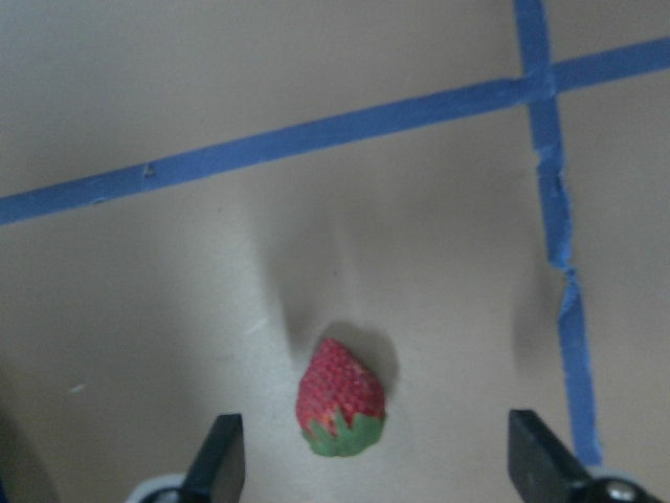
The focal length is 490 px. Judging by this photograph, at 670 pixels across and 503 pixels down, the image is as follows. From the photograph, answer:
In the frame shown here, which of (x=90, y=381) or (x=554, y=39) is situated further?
(x=90, y=381)

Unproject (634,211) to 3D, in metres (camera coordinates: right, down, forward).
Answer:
(0.103, -0.015, 0.168)

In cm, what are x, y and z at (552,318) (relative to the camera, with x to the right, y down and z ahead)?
(7.8, 2.3, 17.5)

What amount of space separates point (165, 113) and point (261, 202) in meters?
0.046

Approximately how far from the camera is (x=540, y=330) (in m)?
0.176

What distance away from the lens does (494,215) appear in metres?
0.171

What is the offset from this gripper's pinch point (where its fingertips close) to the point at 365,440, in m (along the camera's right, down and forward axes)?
(-0.002, 0.005, 0.002)

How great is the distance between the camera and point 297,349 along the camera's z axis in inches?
7.23

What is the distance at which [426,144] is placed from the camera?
0.168 meters

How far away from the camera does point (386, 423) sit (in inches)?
7.33

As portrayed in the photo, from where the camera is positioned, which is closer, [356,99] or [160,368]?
[356,99]

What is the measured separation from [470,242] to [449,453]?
82 millimetres

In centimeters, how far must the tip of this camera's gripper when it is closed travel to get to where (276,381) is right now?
4.4

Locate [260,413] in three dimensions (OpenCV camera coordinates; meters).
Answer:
(-0.030, 0.062, 0.189)

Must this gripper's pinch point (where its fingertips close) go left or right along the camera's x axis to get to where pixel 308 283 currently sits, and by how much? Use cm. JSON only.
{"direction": "left", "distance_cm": 2.3}

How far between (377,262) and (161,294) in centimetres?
8.2

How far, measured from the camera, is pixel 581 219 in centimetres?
16.9

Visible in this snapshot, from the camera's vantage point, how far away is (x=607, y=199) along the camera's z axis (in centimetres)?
16.8

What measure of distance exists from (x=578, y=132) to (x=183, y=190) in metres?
0.139

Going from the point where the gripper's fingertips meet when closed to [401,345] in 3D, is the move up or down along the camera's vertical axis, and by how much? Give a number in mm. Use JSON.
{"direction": "up", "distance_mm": 24}

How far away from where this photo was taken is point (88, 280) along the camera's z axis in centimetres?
18.5

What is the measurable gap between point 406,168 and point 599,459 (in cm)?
13.1

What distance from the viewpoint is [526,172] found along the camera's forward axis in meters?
0.168

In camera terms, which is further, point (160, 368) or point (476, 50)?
point (160, 368)

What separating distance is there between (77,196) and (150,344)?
6.1cm
